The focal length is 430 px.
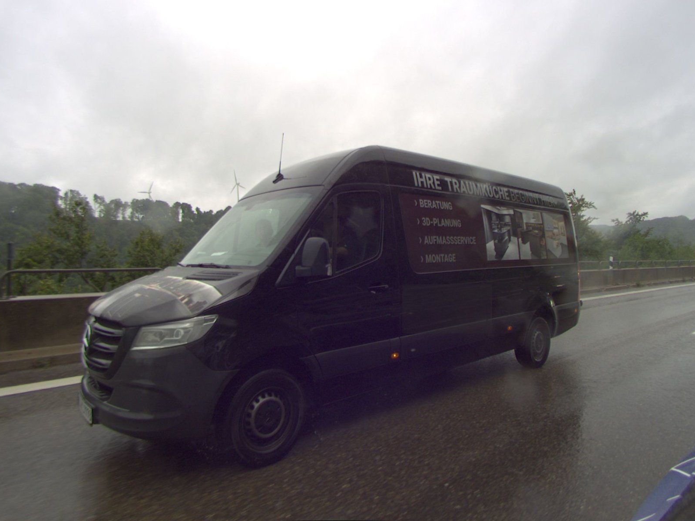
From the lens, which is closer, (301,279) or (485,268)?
(301,279)

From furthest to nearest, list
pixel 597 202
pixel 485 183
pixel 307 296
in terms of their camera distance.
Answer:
pixel 597 202
pixel 485 183
pixel 307 296

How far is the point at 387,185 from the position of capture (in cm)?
400

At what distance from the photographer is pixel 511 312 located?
529 centimetres

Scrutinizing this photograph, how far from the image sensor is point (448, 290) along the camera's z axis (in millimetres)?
4462

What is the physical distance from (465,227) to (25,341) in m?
6.21

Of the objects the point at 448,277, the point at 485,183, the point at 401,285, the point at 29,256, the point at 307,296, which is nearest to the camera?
the point at 307,296

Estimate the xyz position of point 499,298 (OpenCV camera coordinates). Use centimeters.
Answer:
(177, 42, 504)

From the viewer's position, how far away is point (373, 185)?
3952mm

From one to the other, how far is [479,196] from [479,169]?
30 centimetres

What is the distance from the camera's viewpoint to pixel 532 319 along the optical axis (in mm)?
5690

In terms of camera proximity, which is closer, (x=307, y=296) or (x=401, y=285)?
(x=307, y=296)

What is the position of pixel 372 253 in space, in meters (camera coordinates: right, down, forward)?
(0.25, -0.06, 4.20)

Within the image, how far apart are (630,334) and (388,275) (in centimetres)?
673

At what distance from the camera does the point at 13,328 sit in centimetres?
596

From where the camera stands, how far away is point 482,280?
4893 millimetres

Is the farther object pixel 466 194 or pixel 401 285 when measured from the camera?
pixel 466 194

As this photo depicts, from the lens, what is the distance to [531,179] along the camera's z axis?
6.02 meters

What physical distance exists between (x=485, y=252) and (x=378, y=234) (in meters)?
1.69

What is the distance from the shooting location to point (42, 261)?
11987 mm

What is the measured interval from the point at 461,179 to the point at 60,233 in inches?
486

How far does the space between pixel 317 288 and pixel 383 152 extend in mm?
1538

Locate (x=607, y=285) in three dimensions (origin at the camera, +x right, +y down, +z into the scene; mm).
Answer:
(11505, 1048, 19330)
